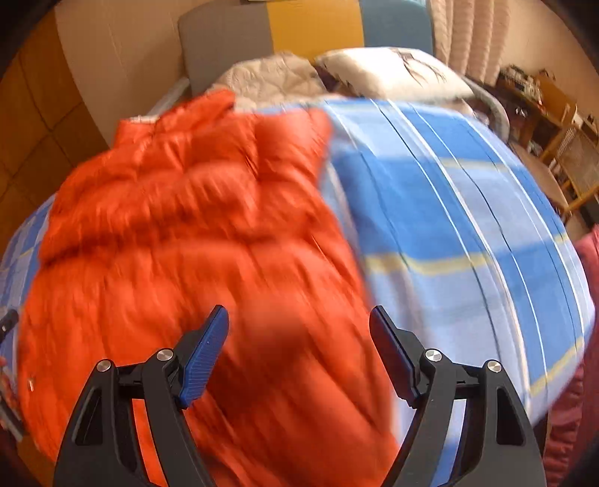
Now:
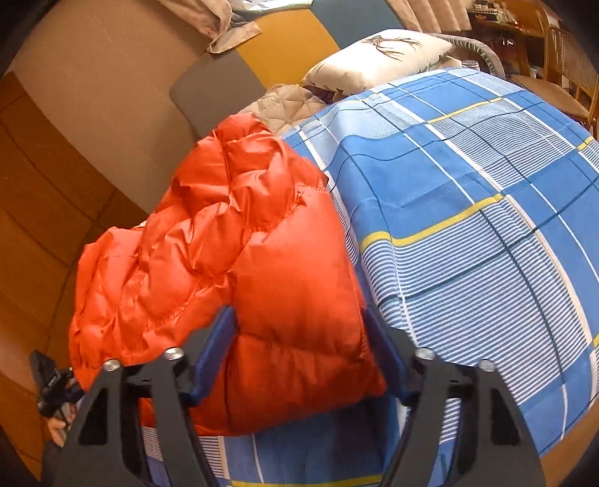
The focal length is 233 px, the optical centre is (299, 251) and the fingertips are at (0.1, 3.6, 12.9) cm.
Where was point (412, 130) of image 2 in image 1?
[427, 165]
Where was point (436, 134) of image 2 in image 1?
[446, 177]
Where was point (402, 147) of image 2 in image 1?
[415, 176]
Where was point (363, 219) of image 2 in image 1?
[376, 237]
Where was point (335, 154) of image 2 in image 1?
[350, 159]
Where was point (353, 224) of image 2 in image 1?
[363, 238]
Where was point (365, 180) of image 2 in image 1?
[378, 198]
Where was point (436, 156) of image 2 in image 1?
[443, 198]
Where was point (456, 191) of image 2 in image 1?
[455, 238]
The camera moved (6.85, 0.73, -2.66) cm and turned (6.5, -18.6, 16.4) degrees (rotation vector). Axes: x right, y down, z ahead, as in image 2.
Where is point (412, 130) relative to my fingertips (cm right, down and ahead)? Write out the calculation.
In image 1: (427, 165)
Lens distortion: noticeable, but triangulation still works here
Without the rotation = (427, 165) rotated by (-6.5, 18.6, -16.4) degrees = (503, 126)
Shift in x = 503 - 412 = 91 px
Pixels from centre = 503 - 299 = 204 px
Depth = (focal length * move right - pixels from centre * move ahead) / shift = (233 * 6.85 - 204 * (-2.66)) / 91 = (1596.05 - (-542.64)) / 91 = 2138.69 / 91 = 23.5 cm
Right of the camera ≈ 14.0 cm
Down from the camera ≈ -15.0 cm
From the fingertips = (right, down, depth) - fingertips = (14.0, -15.0, 23.5) - (0.1, 3.6, 12.9) = (13.9, -18.6, 10.6) cm
If I closed now, would that point be between the fingertips? no
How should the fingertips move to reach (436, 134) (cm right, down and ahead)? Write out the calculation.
In image 1: (446, 177)
Lens distortion: noticeable, but triangulation still works here
Without the rotation = (446, 177) rotated by (-6.5, 18.6, -16.4) degrees = (537, 128)
Shift in x = 537 - 436 = 101 px
Pixels from centre = 537 - 299 = 238 px
Depth = (focal length * move right - pixels from centre * move ahead) / shift = (233 * 6.85 - 238 * (-2.66)) / 101 = (1596.05 - (-633.08)) / 101 = 2229.13 / 101 = 22.1 cm
Right of the camera ≈ 16.7 cm
Down from the camera ≈ -14.3 cm
From the fingertips = (right, down, depth) - fingertips = (16.7, -14.3, 22.1) - (0.1, 3.6, 12.9) = (16.6, -17.9, 9.2) cm
If I closed now, would that point be between the fingertips? no
